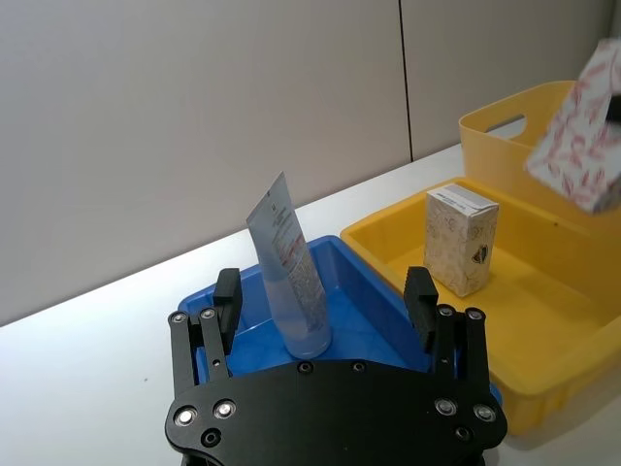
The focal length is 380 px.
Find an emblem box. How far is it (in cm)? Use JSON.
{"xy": [461, 239], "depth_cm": 34.4}
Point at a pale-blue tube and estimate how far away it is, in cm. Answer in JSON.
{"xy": [289, 268], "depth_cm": 26.7}
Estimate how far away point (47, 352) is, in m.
0.413
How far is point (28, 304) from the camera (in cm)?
47.2
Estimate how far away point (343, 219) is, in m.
0.528
